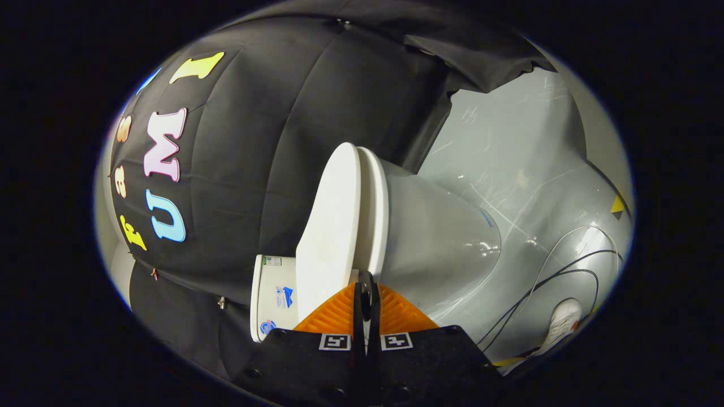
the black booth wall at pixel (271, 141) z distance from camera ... 61.0 cm
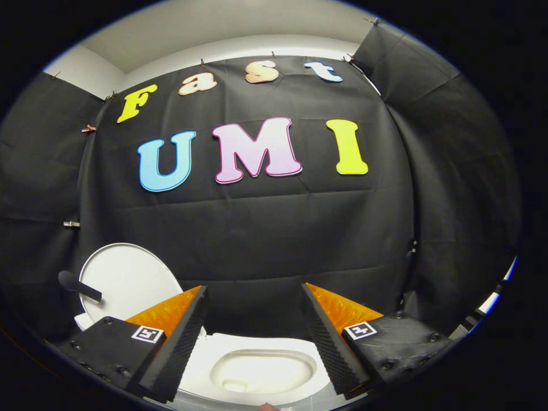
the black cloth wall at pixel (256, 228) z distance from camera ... 73.1 cm
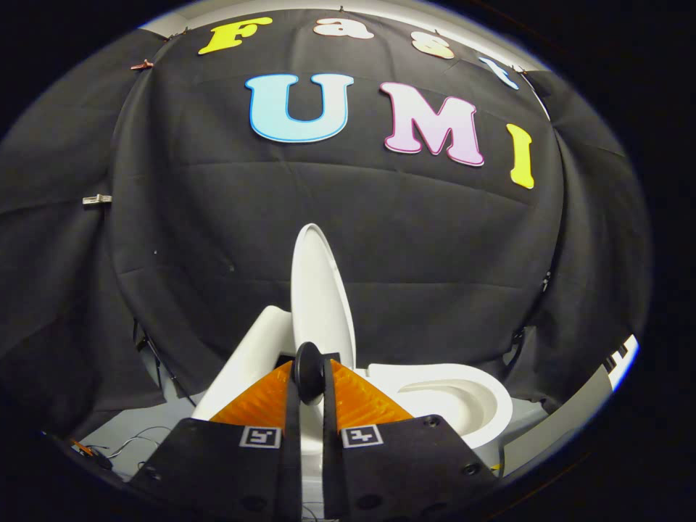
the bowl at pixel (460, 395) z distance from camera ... 54.0 cm
